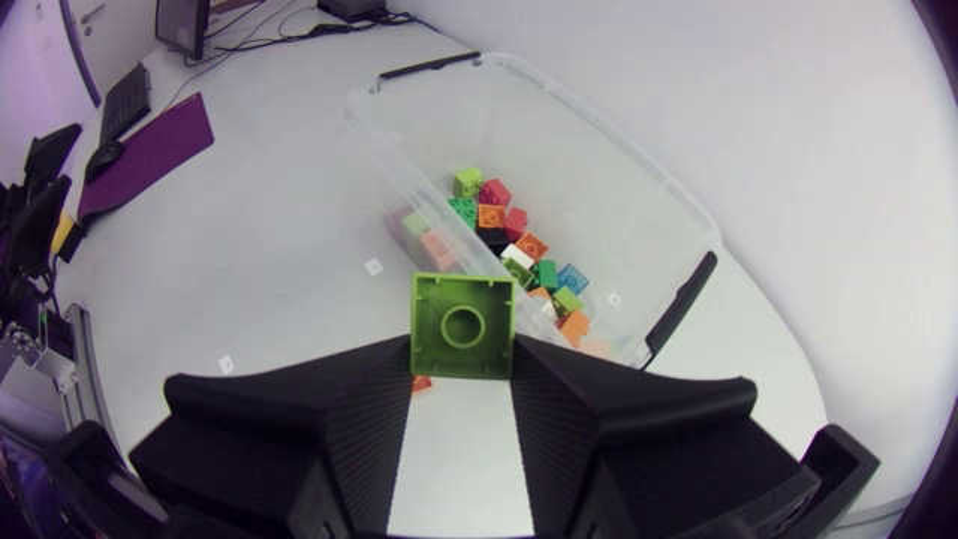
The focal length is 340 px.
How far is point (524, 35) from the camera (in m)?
0.562
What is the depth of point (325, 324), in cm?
31.9
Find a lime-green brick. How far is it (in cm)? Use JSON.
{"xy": [464, 331], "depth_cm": 10.0}
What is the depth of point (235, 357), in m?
0.283
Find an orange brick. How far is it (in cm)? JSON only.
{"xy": [490, 211], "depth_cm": 39.1}
